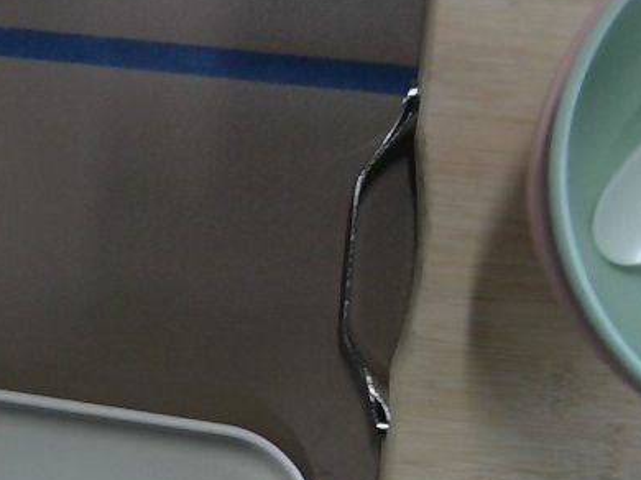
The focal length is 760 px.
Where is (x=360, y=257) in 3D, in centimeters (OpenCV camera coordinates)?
(1.4, 0.6, 26.2)

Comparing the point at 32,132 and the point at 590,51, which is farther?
the point at 32,132

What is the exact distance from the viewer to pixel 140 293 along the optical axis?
261 millimetres

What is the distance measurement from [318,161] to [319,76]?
2.9 cm

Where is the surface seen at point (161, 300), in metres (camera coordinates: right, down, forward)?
(-0.055, 0.021, 0.261)

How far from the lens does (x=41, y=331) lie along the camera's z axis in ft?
0.853

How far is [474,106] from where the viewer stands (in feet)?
0.820

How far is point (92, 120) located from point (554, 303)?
16.6cm

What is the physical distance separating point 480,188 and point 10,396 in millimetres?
174

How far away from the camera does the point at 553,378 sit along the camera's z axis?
25.0 centimetres

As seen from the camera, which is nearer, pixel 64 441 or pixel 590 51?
pixel 590 51

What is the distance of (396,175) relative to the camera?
0.263 meters

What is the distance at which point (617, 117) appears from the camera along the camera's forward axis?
0.219 metres

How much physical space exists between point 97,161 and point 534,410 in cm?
16.8

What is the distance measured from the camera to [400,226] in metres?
0.263

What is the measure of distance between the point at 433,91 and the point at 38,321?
0.155 metres

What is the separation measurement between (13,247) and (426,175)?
14.4 cm

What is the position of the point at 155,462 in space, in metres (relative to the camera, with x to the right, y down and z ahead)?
(-0.058, 0.079, 0.260)

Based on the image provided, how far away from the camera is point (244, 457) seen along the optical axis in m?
0.261

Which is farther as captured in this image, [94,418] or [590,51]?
[94,418]

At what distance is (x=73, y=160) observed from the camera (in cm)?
26.1
